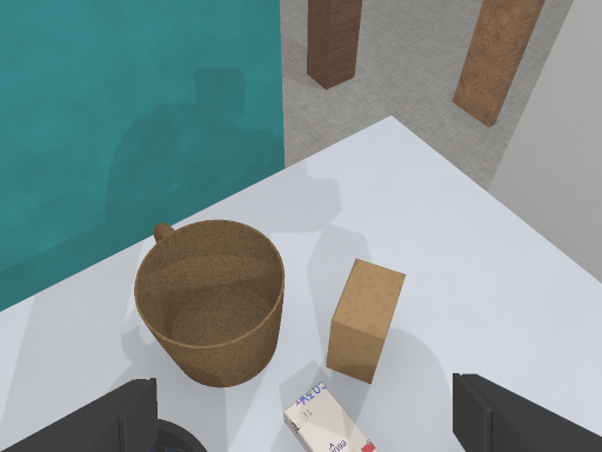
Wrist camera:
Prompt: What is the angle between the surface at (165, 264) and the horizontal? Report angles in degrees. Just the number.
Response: 86

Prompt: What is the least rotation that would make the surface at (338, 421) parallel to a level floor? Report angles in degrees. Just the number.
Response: 0

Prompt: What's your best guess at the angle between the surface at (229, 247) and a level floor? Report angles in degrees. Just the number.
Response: 86

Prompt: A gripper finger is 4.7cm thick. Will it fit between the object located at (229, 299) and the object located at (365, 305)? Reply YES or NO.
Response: NO

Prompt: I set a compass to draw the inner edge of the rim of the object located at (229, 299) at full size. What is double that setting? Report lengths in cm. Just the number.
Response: 7.9

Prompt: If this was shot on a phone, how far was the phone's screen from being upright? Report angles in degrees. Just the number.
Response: 52

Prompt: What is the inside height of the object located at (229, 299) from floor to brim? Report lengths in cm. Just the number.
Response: 6.6

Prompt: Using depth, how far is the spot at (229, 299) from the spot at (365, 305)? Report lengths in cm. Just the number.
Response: 10.9

